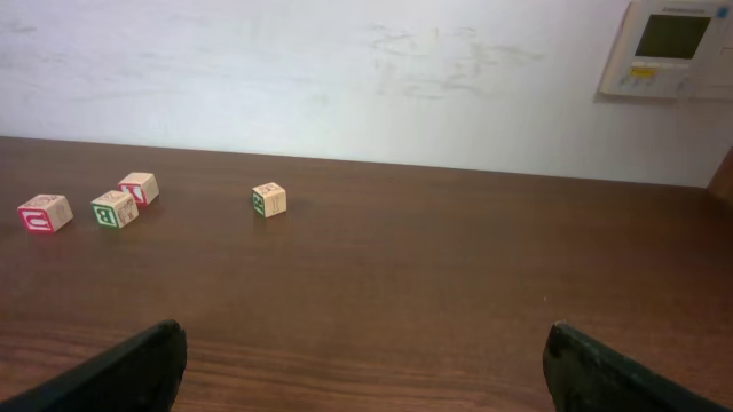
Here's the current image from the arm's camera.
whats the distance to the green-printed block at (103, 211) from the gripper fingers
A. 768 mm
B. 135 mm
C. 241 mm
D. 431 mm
D
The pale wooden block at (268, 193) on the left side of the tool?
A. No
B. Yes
B
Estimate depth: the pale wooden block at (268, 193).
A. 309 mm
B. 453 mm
B
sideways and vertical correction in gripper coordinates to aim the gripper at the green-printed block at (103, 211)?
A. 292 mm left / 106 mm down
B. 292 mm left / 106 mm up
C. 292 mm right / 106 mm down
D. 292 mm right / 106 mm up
A
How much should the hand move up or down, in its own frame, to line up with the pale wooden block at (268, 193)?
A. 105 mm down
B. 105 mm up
A
